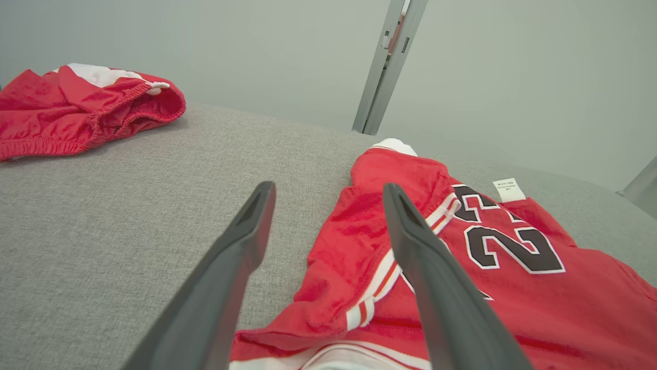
farther-by the point at (431, 117) vs the point at (65, 302):
59.5 centimetres
the point at (54, 114) camera depth:
25.0 centimetres
range to the point at (59, 211):
19.2 centimetres
Distance (the point at (57, 152), the point at (548, 85)):
98.9 centimetres
